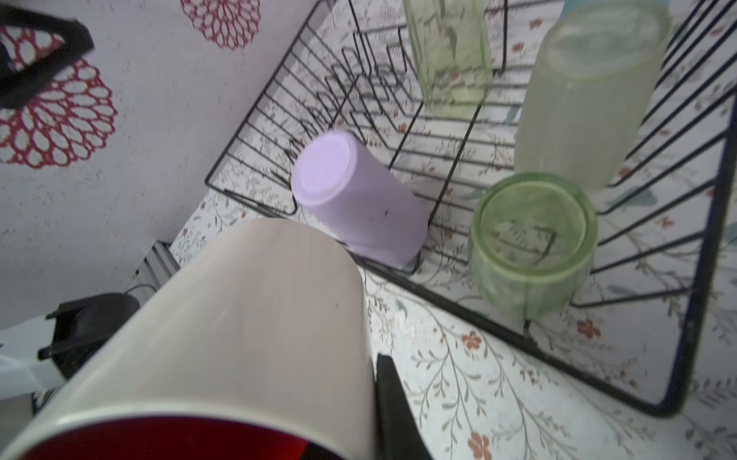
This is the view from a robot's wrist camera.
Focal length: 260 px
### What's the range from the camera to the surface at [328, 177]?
179 mm

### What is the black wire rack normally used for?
Drying and holding dishes

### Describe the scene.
A black wire dish rack stands on a surface with a floral pattern, holding a lilac cup and several greenish, see-through glasses. A white cup with a red inside is close to the camera at the lower left. Behind it is a pale surface with round red lace-like designs.

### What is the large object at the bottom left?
A white cup with a red inside

